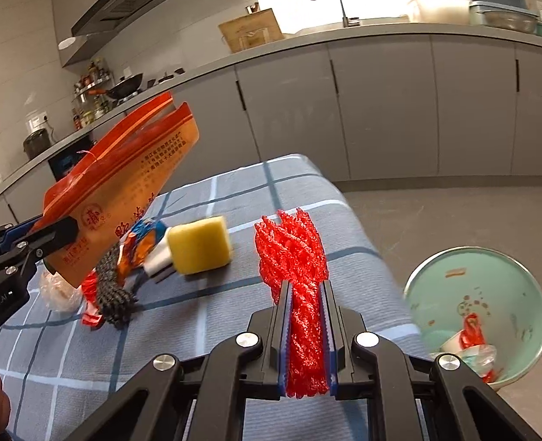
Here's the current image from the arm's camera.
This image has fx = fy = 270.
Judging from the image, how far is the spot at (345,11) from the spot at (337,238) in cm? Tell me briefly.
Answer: Roughly 149.7 cm.
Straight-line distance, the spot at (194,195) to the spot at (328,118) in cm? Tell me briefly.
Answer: ~81.9 cm
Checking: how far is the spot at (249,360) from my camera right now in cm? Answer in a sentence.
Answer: The camera is 7.2 cm from the spot at (249,360).
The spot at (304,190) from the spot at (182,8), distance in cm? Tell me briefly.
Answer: Close to 193.0 cm.
